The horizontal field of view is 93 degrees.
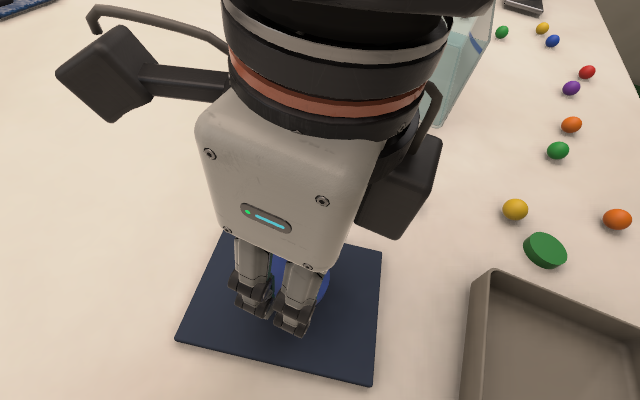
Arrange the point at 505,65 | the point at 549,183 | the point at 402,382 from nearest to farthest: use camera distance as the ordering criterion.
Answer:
the point at 402,382, the point at 549,183, the point at 505,65

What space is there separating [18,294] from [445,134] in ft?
1.66

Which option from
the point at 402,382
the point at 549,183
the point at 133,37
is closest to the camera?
the point at 133,37

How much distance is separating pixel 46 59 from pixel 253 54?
0.55 meters

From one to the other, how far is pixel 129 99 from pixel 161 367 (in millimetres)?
209

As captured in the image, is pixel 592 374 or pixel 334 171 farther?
pixel 592 374

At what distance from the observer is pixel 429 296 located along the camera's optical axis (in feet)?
0.96

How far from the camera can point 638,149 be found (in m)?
0.49

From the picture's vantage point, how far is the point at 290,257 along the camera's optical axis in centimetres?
11.5

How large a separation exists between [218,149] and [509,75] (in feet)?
2.20

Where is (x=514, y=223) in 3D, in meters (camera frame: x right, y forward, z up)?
(0.231, 0.360, -0.028)

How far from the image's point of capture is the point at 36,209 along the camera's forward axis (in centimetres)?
29.4

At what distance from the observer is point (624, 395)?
258mm

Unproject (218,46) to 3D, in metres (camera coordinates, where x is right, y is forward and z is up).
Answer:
(-0.033, 0.099, 0.050)

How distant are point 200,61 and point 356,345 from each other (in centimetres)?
46.3

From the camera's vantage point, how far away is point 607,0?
6.738 feet

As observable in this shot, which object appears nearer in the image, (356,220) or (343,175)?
(343,175)

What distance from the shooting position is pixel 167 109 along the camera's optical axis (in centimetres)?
40.2

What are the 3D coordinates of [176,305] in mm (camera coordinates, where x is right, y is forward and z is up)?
(-122, 258, -90)

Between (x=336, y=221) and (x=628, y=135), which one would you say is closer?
(x=336, y=221)

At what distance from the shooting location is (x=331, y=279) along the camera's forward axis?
0.922 feet

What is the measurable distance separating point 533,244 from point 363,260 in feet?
0.63

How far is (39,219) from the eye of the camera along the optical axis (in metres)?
0.29
